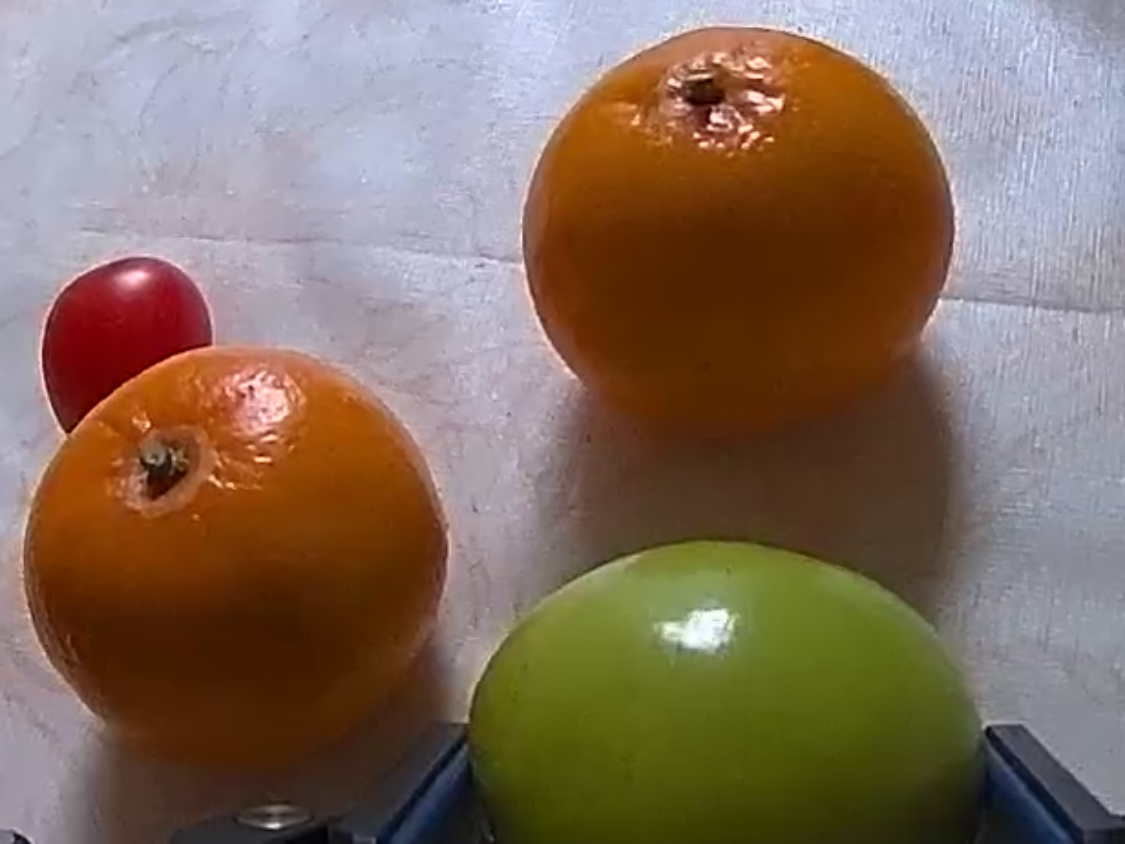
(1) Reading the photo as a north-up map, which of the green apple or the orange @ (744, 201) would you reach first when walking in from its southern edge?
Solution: The green apple
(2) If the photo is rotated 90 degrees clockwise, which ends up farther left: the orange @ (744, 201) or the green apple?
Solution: The green apple
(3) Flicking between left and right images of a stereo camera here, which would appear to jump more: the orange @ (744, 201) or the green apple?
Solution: The green apple
